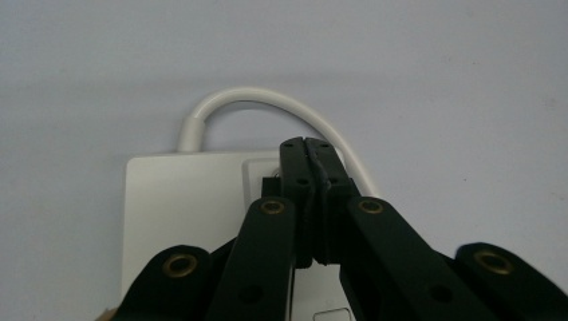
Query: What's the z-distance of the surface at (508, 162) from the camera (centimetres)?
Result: That's 16.9 cm.
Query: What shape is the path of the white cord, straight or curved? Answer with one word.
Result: Curved
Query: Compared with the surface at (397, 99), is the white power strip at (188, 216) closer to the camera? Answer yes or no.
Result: Yes.
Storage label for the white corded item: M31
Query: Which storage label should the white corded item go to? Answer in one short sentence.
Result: The white corded item should go to M31.
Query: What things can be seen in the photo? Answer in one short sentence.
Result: A black gripper, a white plastic device and a white cord are on a pale surface.
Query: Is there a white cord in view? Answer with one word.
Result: Yes
